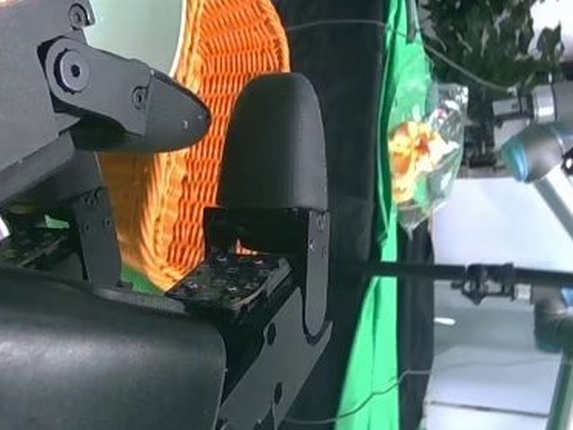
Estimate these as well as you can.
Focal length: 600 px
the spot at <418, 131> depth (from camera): 1.076 m
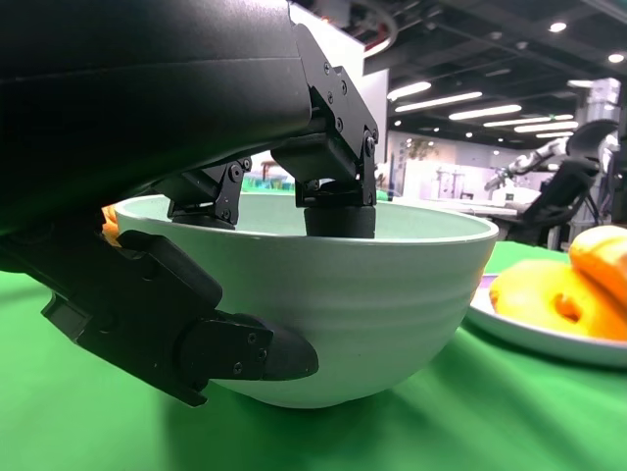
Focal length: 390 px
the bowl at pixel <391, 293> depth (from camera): 0.112 m
